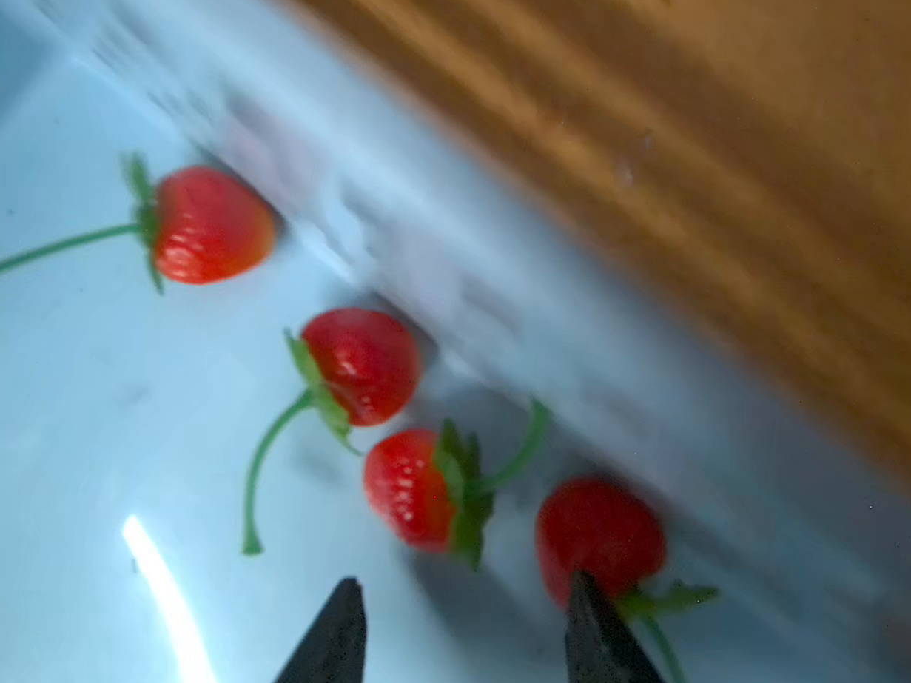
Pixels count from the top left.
Prompt: Report the distance the red strawberry at pixel (431, 491) lies ahead of the fingertips along the gripper's heading. Use m.
Response: roughly 0.016 m

Prompt: what sideways move puts the gripper in line with the red strawberry at pixel (431, 491) (m)?
Response: left: 0.004 m

